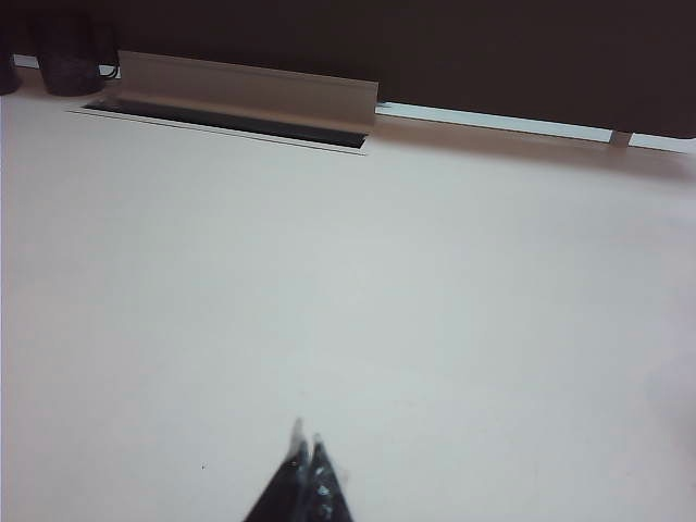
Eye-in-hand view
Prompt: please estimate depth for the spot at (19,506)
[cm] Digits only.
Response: 21.3

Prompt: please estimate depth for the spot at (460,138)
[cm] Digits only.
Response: 64.1

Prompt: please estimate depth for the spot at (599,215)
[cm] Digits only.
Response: 48.4

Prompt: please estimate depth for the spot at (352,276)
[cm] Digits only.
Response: 37.2

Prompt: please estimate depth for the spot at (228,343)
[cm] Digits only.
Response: 30.5

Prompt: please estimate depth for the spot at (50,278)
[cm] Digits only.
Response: 34.5

